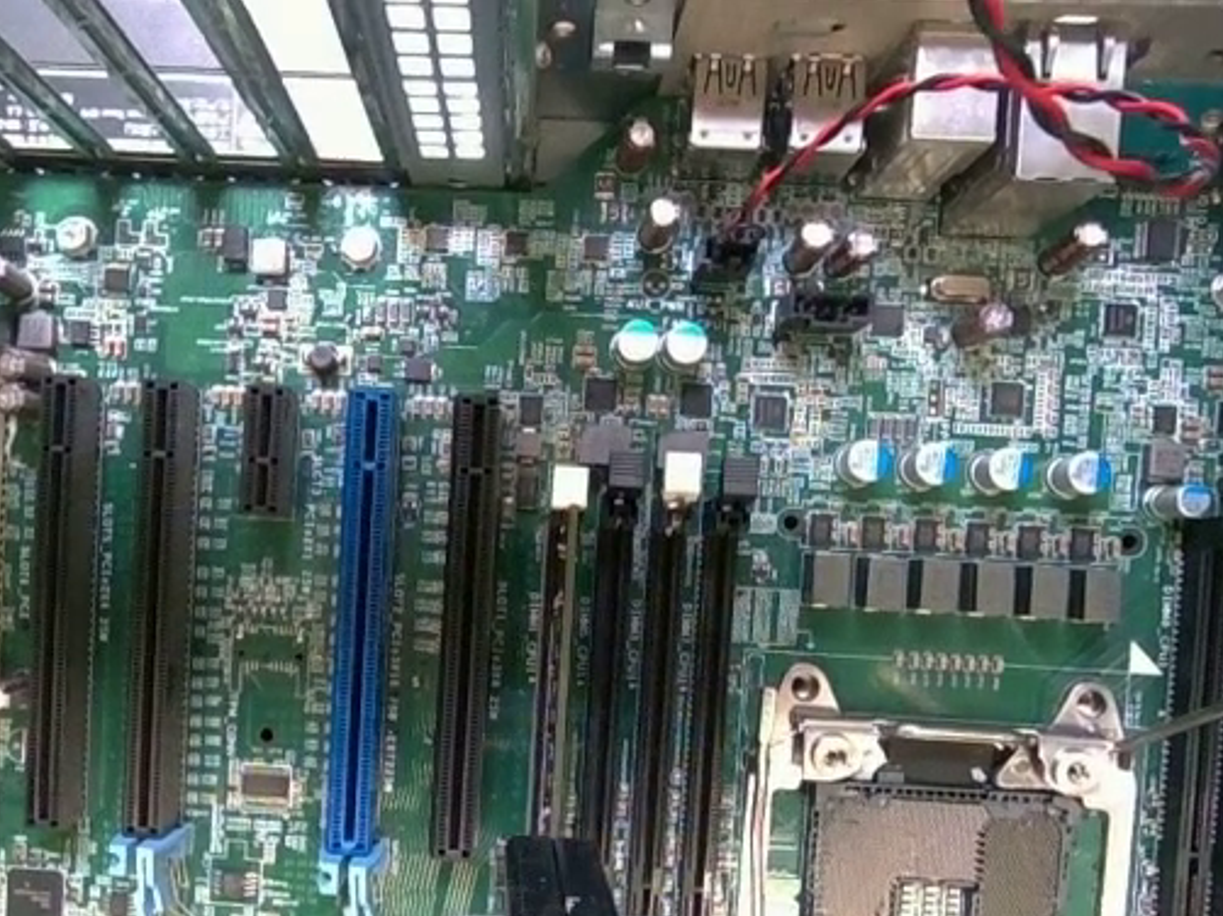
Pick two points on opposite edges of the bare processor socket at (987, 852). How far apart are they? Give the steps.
Real size ≈ 7.7 cm
Edge pixels: (747, 829), (1132, 866)
Size in pixels = √((1132 − 747)² + (866 − 829)²) = 387 px
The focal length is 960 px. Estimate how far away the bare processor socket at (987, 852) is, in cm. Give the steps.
Depth = focal length × real size ÷ size in pixels = 960 × 7.7 ÷ 387 = 19.1 cm
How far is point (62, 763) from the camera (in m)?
0.19
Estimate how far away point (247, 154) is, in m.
0.18
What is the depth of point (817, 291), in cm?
17.9
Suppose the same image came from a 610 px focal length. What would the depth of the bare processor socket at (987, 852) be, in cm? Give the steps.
Depth = focal length × real size ÷ size in pixels = 610 × 7.7 ÷ 387 = 12.1 cm
